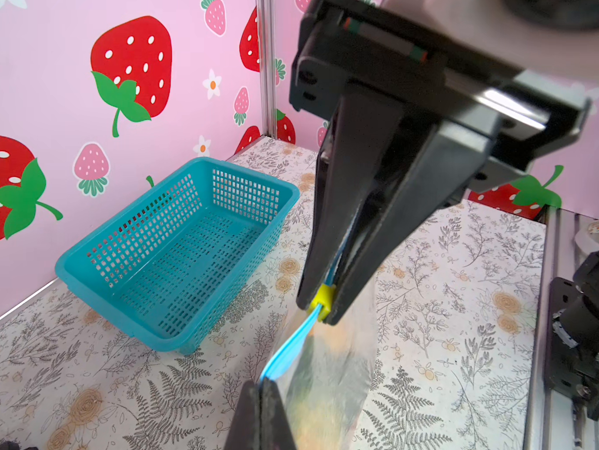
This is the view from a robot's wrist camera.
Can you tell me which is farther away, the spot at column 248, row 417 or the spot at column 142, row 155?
the spot at column 142, row 155
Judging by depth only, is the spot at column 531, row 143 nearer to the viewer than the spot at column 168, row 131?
yes
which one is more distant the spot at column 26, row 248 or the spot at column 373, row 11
the spot at column 26, row 248
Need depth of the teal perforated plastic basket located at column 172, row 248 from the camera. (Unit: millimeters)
approximately 570 millimetres
